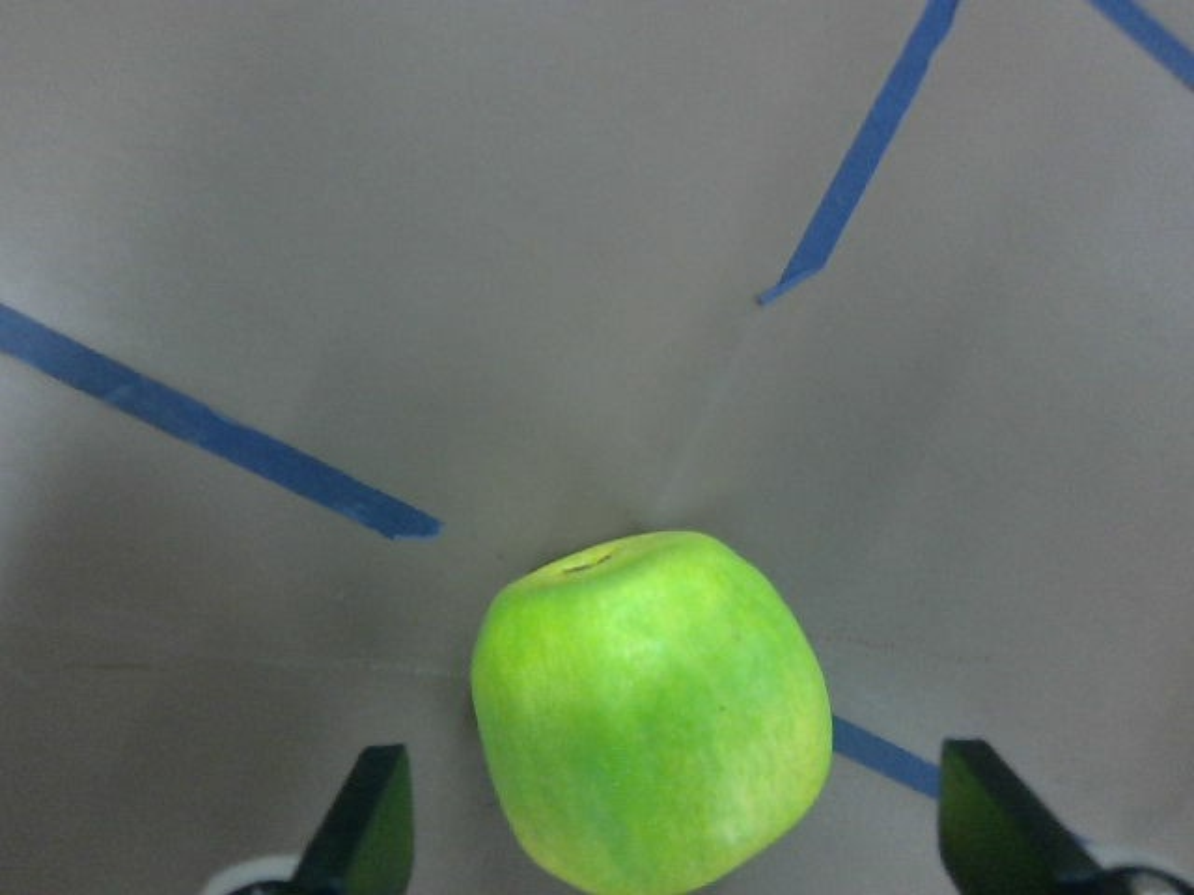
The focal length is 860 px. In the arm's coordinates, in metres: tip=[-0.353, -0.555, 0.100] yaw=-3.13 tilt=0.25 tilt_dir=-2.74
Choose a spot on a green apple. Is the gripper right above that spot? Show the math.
Green apple: pixel (653, 700)
Spot straight below the gripper: (652, 741)
Error right in the image ≈ 0.000 m
Error up in the image ≈ 0.008 m
Image right, in the arm's axes = (cos(yaw), sin(yaw)) = (cos(-3.13), sin(-3.13)) = (-1.000, -0.012)
Image up, in the arm's axes = (-sin(yaw), cos(yaw)) = (0.012, -1.000)
Move = error right * image right + error up * image up = 0.000 * (-1.000, -0.012) + 0.008 * (0.012, -1.000) = (0.000, -0.008) m
Goal = tip + move = (-0.353, -0.555) + (0.000, -0.008) = (-0.353, -0.563) m
Distance to move = sqrt(0.000^2 + (-0.008)^2) = 0.008 m
Lined up (within 0.02 m)? 0.008 < 0.02, so yes
